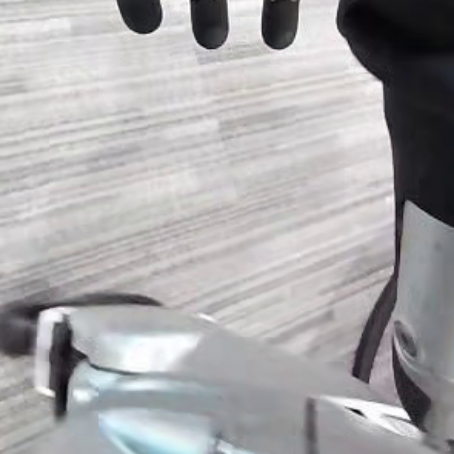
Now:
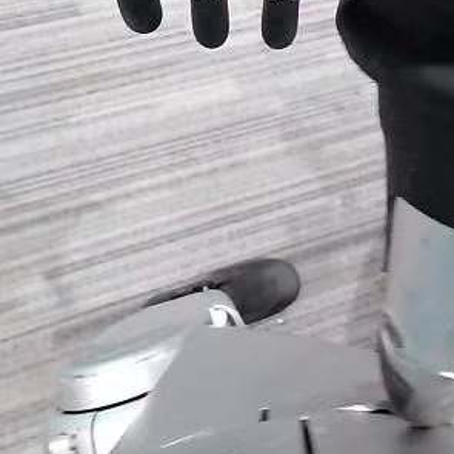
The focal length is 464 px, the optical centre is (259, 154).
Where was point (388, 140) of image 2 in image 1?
on the gripper
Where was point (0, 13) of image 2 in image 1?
out of view
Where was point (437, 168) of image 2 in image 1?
on the gripper
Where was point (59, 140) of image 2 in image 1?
[8, 241]
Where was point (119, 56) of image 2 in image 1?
[74, 142]
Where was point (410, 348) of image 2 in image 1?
on the gripper
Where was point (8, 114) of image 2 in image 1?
out of view
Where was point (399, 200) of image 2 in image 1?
on the gripper
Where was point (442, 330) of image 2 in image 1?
on the gripper
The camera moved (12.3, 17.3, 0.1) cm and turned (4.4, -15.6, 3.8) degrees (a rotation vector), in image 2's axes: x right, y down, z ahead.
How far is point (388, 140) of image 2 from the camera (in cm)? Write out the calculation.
Match in image 1: it moves with the camera, so can't triangulate
Estimated depth ~ 7.3 cm
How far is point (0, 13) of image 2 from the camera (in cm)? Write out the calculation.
Match in image 1: out of view, so can't triangulate
Estimated depth ~ 62.2 cm
